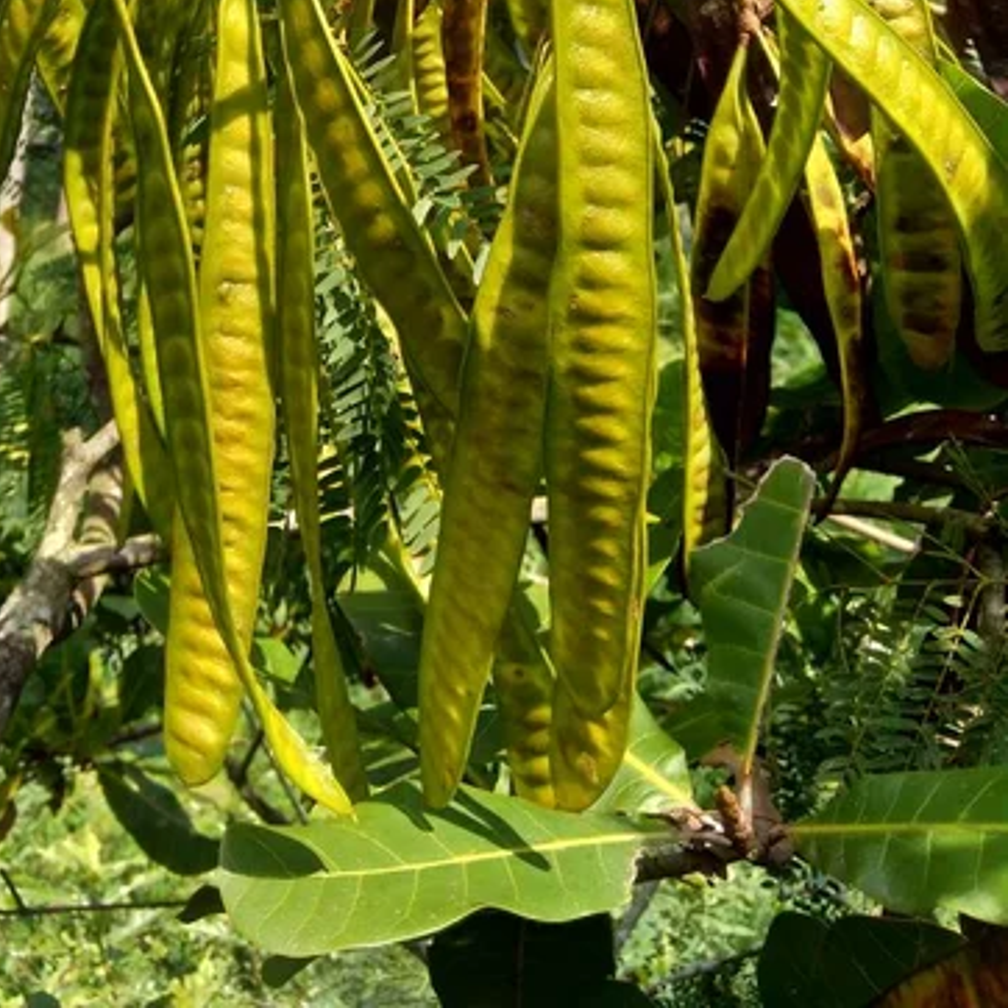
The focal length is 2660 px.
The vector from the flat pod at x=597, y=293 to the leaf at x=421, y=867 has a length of 13.8 centimetres.
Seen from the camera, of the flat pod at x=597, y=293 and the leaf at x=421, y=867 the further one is the leaf.
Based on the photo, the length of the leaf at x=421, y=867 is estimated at 8.0 centimetres.
